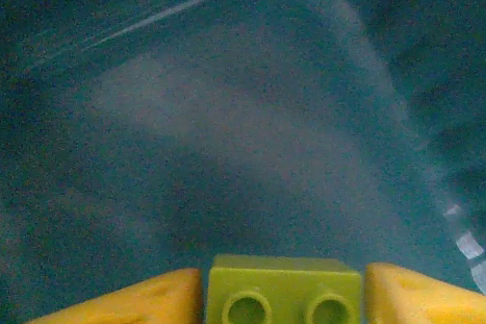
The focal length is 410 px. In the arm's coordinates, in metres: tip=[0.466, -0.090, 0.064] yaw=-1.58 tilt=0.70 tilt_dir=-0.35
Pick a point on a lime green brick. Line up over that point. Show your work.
Lime green brick: at (283, 315)
Going straight down, the gripper lands at: (284, 286)
Gap right in the picture ≈ -0.005 m
Gap up in the picture ≈ -0.003 m
Picture right, in the arm's axes = (cos(yaw), sin(yaw)) = (cos(-1.58), sin(-1.58)) = (-0.009, -1.000)
Picture up, in the arm's axes = (-sin(yaw), cos(yaw)) = (1.000, -0.009)
Move = gap right × picture right + gap up × picture up = -0.005 × (-0.009, -1.000) + (-0.003) × (1.000, -0.009) = (-0.003, 0.005) m
New position = tip + move = (0.466, -0.090) + (-0.003, 0.005) = (0.463, -0.085) m
Distance to move = √((-0.003)² + 0.005²) = 0.006 m
Lined up already (within 0.02 m)? 0.006 < 0.02, so yes
